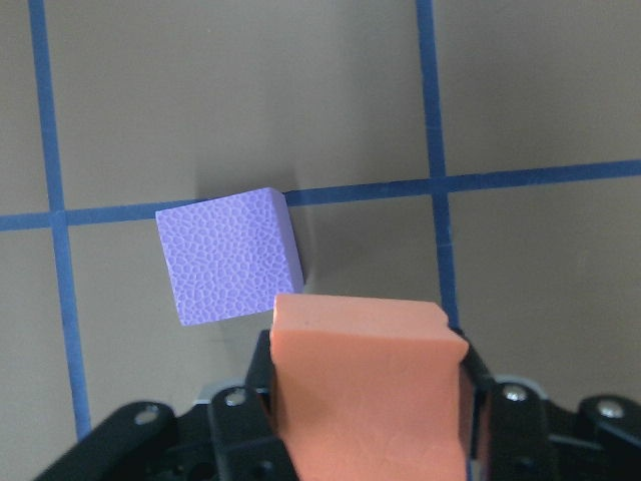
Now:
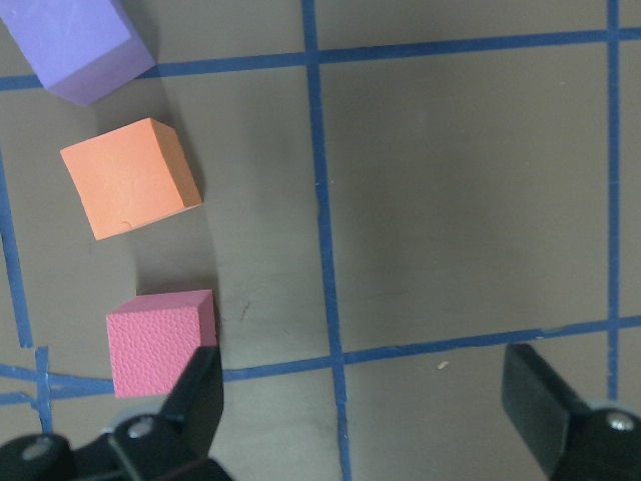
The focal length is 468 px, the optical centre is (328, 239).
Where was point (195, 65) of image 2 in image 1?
[303, 195]
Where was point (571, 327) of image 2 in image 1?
out of view
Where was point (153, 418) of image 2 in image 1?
on the gripper
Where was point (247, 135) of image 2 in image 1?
[362, 277]
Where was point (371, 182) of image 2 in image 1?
[514, 336]
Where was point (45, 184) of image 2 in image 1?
[125, 331]
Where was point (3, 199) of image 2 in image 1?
[78, 347]
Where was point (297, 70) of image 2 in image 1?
[425, 200]
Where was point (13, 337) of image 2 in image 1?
out of view
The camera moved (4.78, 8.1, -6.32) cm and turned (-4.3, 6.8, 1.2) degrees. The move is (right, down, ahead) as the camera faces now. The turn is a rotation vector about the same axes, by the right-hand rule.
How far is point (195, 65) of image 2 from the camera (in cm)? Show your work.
Match in image 1: (303, 195)
Lens distortion: small
Corrected for the turn = (303, 195) rotated by (4.3, -6.8, -1.2) degrees = (245, 159)
Disparity in y = 159 - 65 = 94 px
Pixels from centre = 159 - 239 = -80 px
Depth = (focal length × move down - pixels from centre × move ahead) / disparity = (468 × 8.1 - (-80) × (-6.32)) / 94 = (3790.8 - 505.6) / 94 = 3285.2 / 94 = 34.9 cm
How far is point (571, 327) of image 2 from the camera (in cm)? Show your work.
Match in image 1: out of view, so can't triangulate
Estimated depth ≈ 40.1 cm
